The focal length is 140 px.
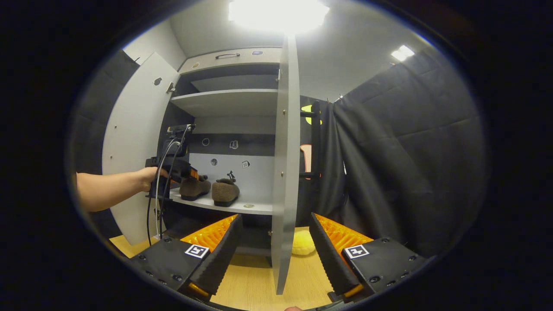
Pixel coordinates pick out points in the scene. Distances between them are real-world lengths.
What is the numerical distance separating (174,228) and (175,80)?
758mm

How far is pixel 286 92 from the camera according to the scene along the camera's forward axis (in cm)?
18.0

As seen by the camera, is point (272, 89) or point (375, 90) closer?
point (272, 89)

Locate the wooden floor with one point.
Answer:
(254, 281)

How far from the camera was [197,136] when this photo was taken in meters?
0.68

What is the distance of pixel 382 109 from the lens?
691mm

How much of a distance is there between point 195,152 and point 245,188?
1.189 feet

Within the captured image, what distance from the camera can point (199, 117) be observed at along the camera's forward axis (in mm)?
679

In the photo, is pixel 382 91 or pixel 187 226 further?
pixel 382 91

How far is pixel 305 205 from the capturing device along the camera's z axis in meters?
1.08

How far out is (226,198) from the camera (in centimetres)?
41.4

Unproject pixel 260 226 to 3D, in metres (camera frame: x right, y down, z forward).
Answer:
(-0.082, 0.374, 0.595)

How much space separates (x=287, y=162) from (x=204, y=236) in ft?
0.40

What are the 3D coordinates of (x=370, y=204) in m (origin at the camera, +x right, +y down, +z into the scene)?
(0.623, 0.348, 0.735)

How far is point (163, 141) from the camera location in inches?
16.92

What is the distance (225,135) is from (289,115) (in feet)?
2.01

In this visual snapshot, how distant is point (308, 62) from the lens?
1086 millimetres

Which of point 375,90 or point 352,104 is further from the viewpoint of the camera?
point 352,104
